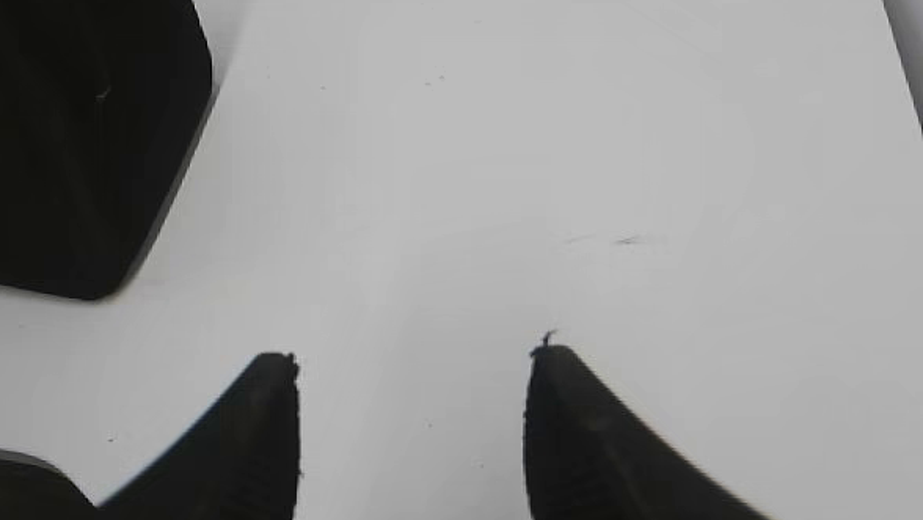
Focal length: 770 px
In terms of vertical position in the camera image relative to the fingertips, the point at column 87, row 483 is further down.
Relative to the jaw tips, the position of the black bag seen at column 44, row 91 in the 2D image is higher.
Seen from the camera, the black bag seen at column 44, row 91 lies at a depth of 33.2 cm.
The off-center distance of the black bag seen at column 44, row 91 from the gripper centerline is 15.5 cm left.
